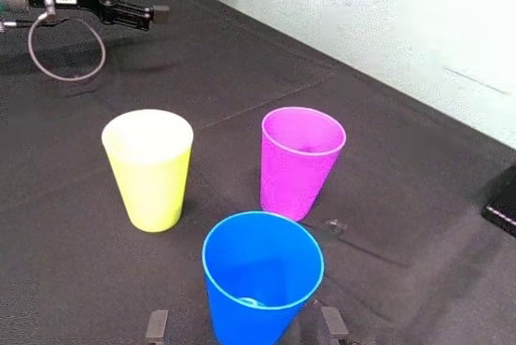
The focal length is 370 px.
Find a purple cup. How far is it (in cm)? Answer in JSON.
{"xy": [300, 161], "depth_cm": 26.4}
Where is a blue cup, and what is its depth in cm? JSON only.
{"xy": [259, 281], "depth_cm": 25.4}
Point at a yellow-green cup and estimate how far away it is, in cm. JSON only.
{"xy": [149, 170], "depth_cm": 24.3}
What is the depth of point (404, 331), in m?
0.258
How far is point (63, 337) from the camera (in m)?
0.238
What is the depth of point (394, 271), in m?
0.294
